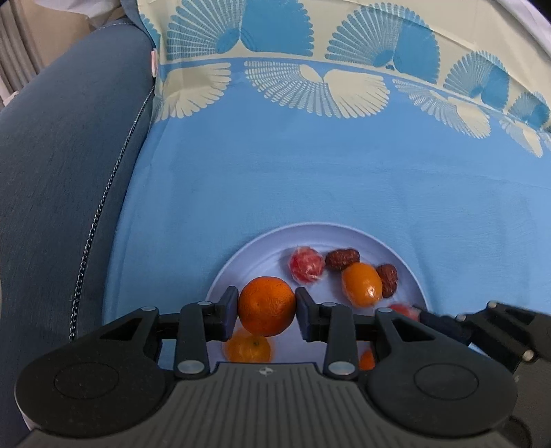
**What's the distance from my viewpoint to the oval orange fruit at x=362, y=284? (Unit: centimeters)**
20.4 cm.

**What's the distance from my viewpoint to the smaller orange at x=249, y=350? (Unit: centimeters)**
16.7 cm.

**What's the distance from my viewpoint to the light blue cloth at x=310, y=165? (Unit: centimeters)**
31.3 cm.

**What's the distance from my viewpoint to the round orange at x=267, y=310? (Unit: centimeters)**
12.6 cm.

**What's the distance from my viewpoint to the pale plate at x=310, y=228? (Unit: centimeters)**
23.8 cm.

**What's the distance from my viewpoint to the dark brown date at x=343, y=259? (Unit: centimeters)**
22.4 cm.

